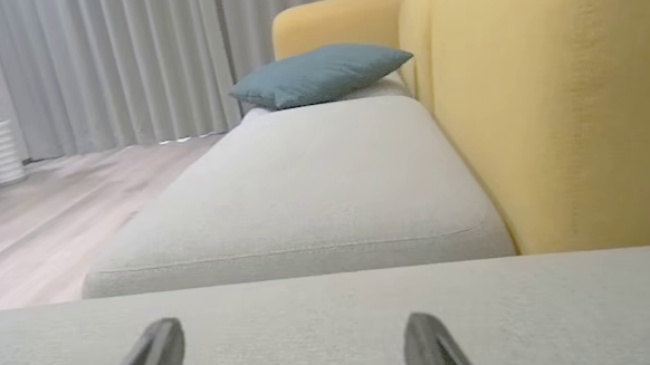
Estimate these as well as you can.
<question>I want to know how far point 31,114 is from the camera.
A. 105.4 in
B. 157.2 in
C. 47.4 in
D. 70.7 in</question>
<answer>B</answer>
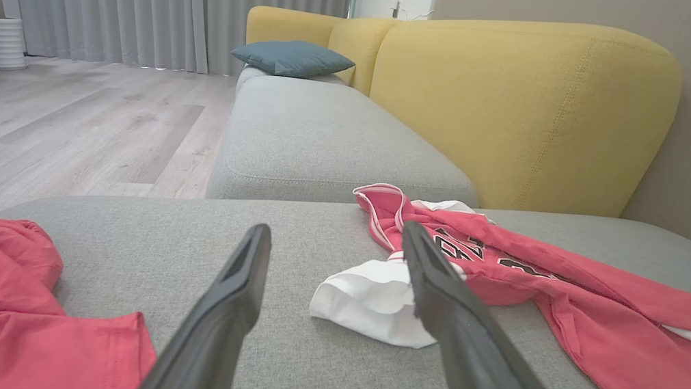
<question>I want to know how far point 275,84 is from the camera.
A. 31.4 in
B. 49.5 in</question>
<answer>B</answer>
